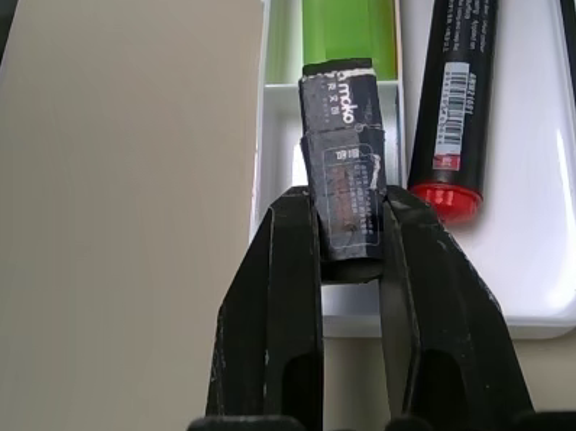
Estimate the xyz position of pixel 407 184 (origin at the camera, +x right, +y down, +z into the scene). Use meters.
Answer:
(0.030, -0.008, 0.145)

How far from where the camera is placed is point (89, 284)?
0.155 metres

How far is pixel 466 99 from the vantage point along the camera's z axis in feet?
0.463

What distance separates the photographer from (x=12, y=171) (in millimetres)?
166

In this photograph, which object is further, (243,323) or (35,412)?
(35,412)

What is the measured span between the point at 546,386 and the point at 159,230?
105 millimetres

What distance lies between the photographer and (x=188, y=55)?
0.169 m

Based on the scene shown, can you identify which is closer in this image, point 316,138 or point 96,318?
point 316,138

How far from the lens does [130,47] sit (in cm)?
17.2

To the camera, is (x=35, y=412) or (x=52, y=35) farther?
(x=52, y=35)

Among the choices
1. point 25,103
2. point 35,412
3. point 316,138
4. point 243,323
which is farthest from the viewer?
point 25,103

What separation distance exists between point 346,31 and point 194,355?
95 millimetres

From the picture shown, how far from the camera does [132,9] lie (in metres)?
0.176

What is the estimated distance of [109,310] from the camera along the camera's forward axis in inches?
6.01

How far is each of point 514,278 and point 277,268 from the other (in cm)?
7.4

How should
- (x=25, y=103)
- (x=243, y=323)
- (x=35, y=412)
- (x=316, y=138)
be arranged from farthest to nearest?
(x=25, y=103) → (x=35, y=412) → (x=316, y=138) → (x=243, y=323)

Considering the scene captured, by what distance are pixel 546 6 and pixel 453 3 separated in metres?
0.029

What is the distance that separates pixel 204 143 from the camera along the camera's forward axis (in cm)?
16.2

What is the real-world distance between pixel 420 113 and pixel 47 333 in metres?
0.114

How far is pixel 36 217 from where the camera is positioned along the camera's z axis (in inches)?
6.35

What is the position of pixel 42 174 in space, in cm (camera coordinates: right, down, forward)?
(-7.0, -1.2, 16.5)

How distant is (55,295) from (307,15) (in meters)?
0.104

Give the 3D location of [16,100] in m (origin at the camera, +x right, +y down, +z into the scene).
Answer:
(-0.082, -0.035, 0.172)
